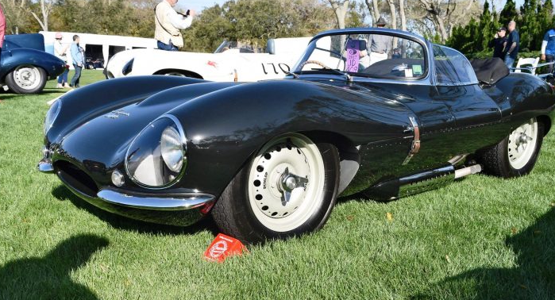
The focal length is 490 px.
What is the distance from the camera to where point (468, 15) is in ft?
161

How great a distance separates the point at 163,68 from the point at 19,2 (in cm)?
5509

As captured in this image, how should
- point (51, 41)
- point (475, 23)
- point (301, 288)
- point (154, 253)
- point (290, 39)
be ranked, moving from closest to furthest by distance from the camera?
1. point (301, 288)
2. point (154, 253)
3. point (290, 39)
4. point (475, 23)
5. point (51, 41)

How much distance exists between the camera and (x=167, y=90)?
3490 mm

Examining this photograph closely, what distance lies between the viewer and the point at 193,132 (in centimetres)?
225

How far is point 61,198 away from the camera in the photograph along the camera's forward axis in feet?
11.4

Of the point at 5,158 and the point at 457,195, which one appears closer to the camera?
the point at 457,195

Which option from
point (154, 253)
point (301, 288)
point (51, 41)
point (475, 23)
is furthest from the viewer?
point (51, 41)

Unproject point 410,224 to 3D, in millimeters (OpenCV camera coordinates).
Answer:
(798, 444, 2926)

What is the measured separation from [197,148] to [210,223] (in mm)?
890

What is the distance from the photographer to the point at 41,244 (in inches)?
104

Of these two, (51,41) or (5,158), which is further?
(51,41)

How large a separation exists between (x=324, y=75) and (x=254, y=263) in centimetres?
172

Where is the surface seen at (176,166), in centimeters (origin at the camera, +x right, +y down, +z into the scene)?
(-46, 7, 226)

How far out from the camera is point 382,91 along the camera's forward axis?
3.28 meters

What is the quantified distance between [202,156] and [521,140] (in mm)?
3150

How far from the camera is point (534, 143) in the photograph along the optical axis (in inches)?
171

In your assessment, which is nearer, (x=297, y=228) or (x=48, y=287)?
(x=48, y=287)

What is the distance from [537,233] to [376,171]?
3.18 ft

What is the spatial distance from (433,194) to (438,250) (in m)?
1.12

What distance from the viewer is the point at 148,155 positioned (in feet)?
7.68

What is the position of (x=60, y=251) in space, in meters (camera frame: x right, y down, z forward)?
(-1.10, 0.52, 2.54)

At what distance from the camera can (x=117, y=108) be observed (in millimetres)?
3457
